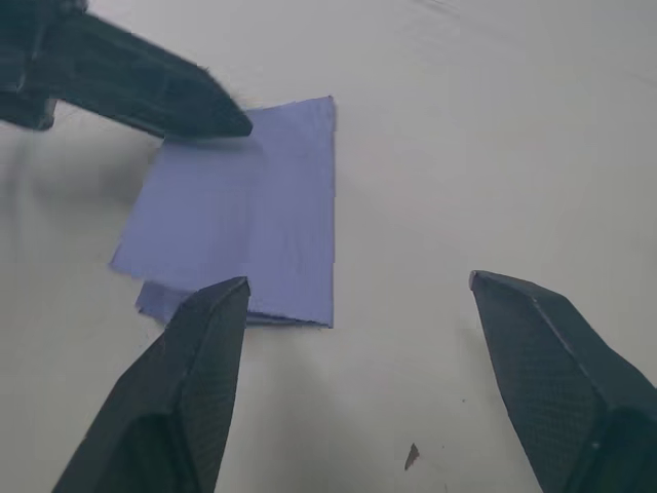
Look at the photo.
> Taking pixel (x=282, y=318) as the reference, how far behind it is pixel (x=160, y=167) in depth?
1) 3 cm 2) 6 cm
1) 3 cm
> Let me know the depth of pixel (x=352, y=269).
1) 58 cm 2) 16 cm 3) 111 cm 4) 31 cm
2) 16 cm
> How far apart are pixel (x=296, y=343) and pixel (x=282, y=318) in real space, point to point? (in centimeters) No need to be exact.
1 cm
